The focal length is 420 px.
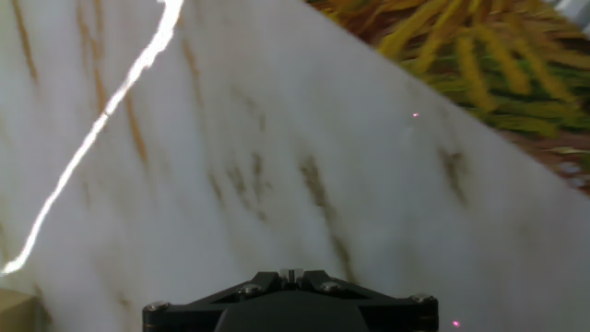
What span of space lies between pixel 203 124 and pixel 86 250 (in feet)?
0.489

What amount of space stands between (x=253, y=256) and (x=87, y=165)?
16.0cm

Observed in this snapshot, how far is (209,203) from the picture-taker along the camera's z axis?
32.6 cm

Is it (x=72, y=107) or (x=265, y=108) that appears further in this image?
(x=72, y=107)

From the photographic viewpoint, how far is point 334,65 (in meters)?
0.299

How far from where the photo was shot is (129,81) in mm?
335

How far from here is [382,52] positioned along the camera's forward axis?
29.2 centimetres

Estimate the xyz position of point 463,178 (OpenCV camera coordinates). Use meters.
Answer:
(0.113, 0.011, 0.284)

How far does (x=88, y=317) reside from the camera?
0.355 meters

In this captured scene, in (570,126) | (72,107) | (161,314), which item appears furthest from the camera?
(72,107)

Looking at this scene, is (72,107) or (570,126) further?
(72,107)

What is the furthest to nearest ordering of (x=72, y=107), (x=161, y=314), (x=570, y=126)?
(x=72, y=107) > (x=570, y=126) > (x=161, y=314)

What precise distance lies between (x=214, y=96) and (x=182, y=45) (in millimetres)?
47

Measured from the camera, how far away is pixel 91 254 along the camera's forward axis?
0.351 meters

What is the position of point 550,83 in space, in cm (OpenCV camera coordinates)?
(16.3, -5.1, 27.0)

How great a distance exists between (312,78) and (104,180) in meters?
0.191

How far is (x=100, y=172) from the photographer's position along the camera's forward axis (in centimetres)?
34.5

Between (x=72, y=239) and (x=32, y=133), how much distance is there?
97 millimetres

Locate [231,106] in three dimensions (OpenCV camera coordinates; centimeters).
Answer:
(-5.0, -4.2, 31.7)

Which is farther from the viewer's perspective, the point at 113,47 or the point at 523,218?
the point at 113,47

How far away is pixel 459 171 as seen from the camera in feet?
0.934

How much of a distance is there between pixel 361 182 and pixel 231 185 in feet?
0.326

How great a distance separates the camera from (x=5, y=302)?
1.143ft
